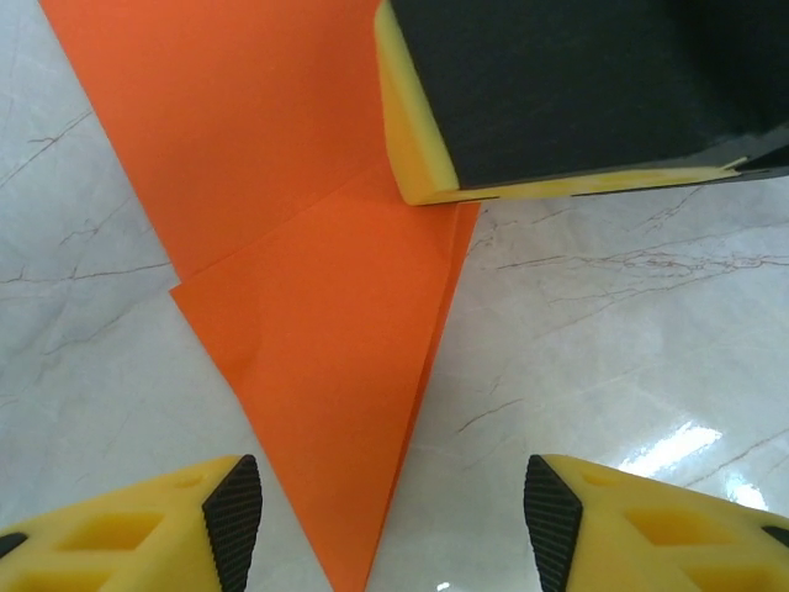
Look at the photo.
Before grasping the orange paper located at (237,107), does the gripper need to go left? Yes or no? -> Yes
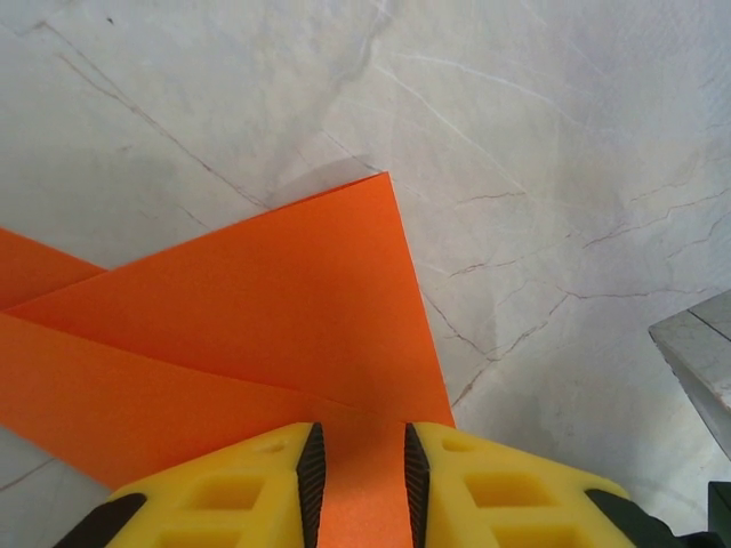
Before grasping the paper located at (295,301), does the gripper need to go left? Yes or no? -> Yes
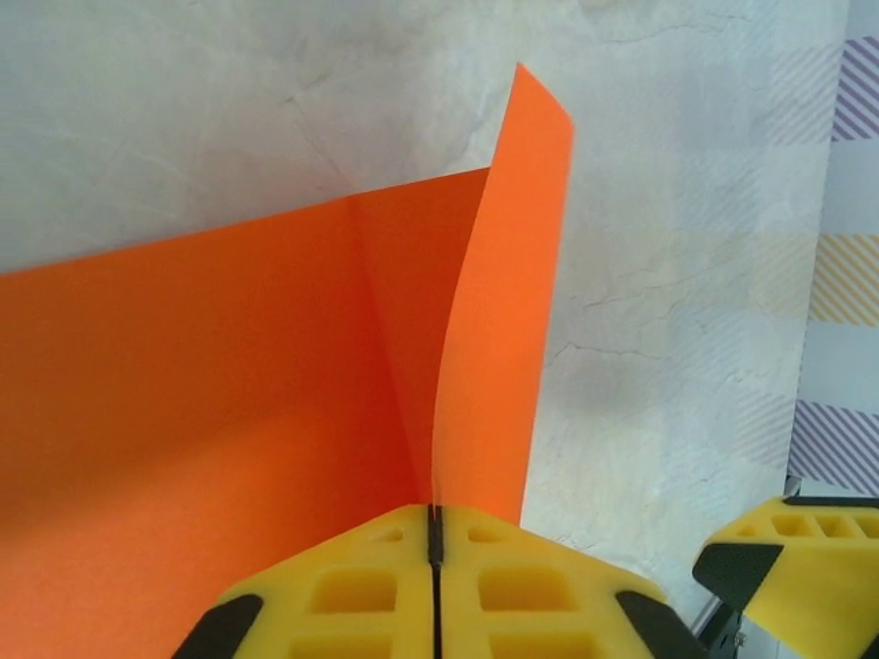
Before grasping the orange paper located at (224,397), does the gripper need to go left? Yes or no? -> Yes
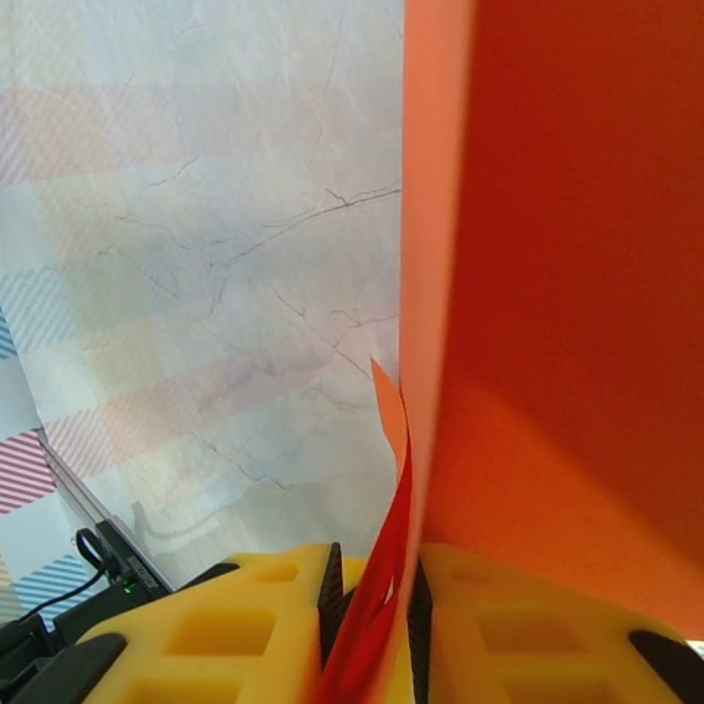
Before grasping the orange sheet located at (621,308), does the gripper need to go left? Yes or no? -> No
